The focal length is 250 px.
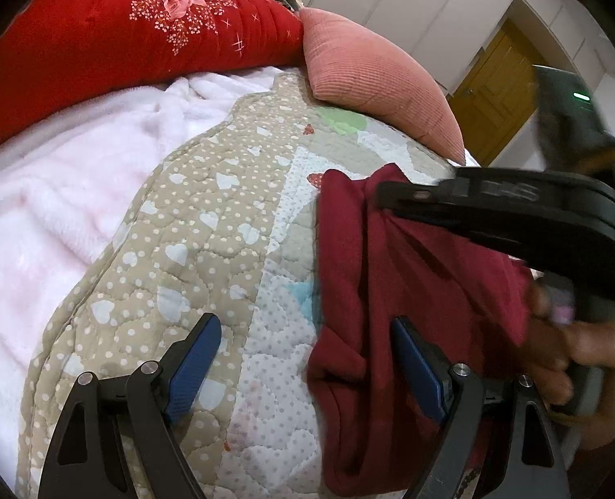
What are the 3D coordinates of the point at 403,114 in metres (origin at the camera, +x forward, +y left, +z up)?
(0.389, -0.178, 0.251)

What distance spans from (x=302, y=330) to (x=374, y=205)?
0.099 metres

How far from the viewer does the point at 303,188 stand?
0.202m

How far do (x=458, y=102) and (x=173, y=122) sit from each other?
292.6cm

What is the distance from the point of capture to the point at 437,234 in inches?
6.79

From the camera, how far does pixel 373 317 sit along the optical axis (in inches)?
4.70

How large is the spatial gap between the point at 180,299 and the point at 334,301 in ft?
0.257

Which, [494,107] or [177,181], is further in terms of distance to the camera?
[494,107]

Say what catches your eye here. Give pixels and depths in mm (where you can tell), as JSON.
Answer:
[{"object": "red embroidered bolster", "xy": [126, 52]}, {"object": "white-pink fleece blanket", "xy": [66, 193]}, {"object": "pink ribbed cushion", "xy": [373, 72], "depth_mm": 317}, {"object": "dark red small garment", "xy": [389, 298], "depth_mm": 129}, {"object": "quilted bedspread", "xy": [211, 233], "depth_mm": 136}, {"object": "yellow door", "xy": [494, 92]}]

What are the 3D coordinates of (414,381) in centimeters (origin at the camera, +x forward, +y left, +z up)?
(8.3, -4.3, -5.2)

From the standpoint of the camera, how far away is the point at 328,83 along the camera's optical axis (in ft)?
0.996

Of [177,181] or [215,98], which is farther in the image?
[215,98]

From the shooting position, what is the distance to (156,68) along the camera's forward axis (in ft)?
0.616

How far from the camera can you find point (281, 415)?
0.093 metres

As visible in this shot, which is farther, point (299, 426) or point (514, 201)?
point (299, 426)

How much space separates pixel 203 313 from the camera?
10.7cm

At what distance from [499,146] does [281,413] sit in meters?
3.455

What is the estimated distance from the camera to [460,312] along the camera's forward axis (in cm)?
13.9
